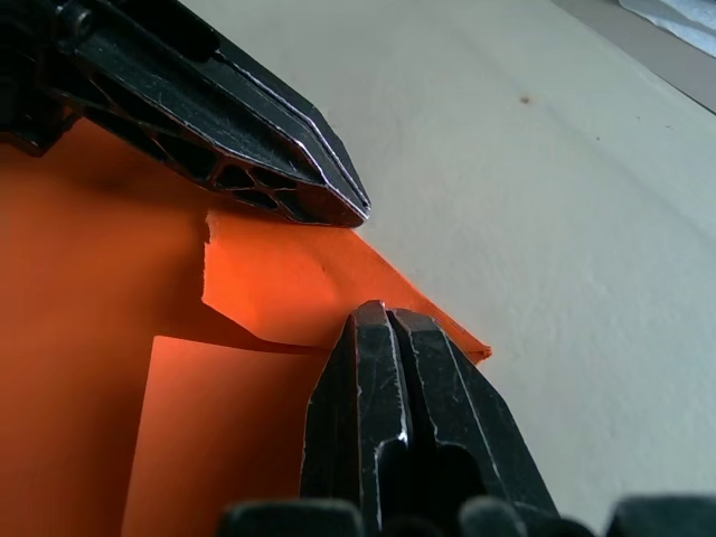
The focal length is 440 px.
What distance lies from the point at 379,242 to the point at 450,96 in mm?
67

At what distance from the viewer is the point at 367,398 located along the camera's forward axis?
0.063 metres

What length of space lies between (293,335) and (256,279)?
0.058 ft

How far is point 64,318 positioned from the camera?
10.0cm

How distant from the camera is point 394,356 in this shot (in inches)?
2.85

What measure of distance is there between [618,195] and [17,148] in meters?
0.180

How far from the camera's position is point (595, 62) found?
0.578ft

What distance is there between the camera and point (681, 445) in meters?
0.104

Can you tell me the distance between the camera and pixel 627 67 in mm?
177

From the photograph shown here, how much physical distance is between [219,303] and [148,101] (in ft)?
0.151

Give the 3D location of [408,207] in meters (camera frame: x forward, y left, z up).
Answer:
(0.129, -0.015, 0.017)

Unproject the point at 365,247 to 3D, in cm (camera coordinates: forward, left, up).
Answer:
(12.1, -0.2, 0.5)

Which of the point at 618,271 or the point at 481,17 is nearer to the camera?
the point at 618,271

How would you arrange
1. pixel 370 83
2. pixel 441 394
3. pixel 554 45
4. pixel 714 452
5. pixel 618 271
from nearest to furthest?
pixel 441 394, pixel 714 452, pixel 618 271, pixel 370 83, pixel 554 45

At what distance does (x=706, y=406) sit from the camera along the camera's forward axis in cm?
11.0

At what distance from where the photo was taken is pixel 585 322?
118 mm

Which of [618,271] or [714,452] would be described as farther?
[618,271]

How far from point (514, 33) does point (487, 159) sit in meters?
0.074

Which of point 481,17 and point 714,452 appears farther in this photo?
point 481,17

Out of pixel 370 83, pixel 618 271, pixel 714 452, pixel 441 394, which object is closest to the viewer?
pixel 441 394

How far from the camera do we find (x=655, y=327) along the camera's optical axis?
120 mm

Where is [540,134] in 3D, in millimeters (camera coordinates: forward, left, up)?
(151, -64, 46)
